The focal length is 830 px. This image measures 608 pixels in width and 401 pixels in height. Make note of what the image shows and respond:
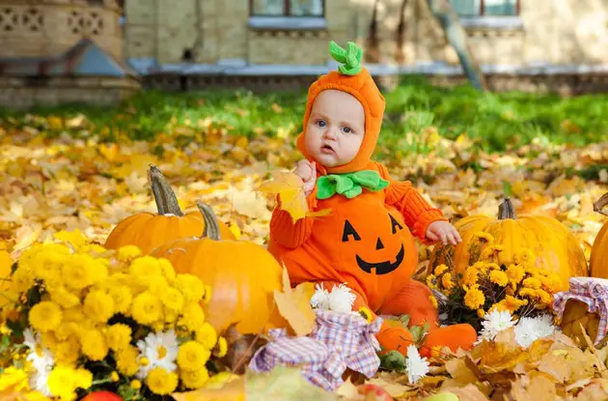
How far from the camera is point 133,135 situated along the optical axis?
773cm

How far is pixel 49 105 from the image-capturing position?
452 inches

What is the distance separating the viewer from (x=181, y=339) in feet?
6.06

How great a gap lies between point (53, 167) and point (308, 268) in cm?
333

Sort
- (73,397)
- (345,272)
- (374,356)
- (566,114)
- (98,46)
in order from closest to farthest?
(73,397) → (374,356) → (345,272) → (566,114) → (98,46)

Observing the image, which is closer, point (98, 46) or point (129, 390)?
point (129, 390)

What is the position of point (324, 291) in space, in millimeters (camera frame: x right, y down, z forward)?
(61, 266, 2447)

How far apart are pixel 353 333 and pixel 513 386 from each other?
45cm

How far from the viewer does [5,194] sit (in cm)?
480

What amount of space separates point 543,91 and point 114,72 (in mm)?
8386

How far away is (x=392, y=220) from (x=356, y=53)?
1.81 ft

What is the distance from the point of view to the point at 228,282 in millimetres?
2117

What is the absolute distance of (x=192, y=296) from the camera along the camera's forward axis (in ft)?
6.15

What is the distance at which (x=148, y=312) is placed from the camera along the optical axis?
5.91 feet

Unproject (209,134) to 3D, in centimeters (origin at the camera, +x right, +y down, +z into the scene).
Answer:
(-86, -60, 762)

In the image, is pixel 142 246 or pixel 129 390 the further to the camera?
pixel 142 246

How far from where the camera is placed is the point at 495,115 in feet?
28.8

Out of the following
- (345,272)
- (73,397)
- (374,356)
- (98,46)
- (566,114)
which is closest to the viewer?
(73,397)

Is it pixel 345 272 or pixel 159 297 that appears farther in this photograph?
pixel 345 272

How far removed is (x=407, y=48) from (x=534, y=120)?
24.5ft

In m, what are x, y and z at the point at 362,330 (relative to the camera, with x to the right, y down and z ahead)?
(0.15, 0.34, 2.20)

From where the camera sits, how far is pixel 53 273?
184 centimetres

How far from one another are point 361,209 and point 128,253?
0.91 m
